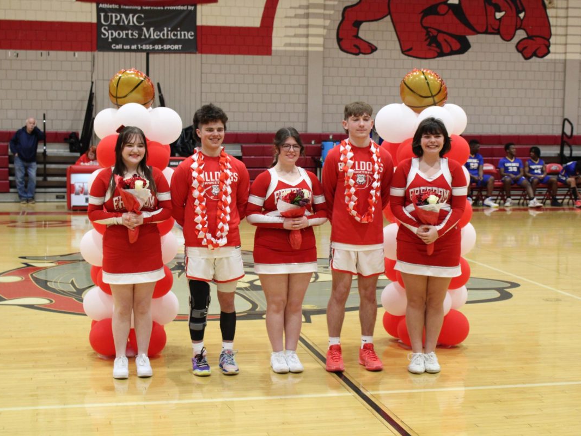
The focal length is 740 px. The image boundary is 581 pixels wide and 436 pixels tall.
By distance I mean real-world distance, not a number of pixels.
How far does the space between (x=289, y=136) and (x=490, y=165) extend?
11.3m

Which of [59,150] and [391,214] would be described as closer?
[391,214]

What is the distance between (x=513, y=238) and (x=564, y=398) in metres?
6.43

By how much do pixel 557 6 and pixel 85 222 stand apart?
37.2ft

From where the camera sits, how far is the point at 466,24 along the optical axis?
15.9 m

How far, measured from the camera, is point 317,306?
6079mm

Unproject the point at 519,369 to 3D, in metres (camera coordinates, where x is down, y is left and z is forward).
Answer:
(0.90, -1.36, 4.38)

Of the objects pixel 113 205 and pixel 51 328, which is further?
pixel 51 328

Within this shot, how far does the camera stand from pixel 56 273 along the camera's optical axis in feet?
23.8

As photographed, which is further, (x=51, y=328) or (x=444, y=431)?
(x=51, y=328)

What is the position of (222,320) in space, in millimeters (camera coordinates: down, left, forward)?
(589, 390, 4260)

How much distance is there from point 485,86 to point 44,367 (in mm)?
13729

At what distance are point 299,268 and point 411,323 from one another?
0.76m

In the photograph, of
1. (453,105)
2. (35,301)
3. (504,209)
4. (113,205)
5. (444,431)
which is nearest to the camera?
(444,431)

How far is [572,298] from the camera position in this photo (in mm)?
6373

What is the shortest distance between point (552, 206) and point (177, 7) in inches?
334

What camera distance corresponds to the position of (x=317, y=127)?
51.6ft

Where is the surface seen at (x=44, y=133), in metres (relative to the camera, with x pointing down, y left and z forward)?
(-1.62, 4.72, 14.15)

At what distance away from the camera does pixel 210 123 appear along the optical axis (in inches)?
163

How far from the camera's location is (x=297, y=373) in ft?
14.0

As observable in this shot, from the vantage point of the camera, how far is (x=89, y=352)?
4.65m

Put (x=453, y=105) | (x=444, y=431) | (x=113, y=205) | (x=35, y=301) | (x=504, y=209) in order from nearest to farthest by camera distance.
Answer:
(x=444, y=431) → (x=113, y=205) → (x=453, y=105) → (x=35, y=301) → (x=504, y=209)

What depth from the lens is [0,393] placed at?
384cm
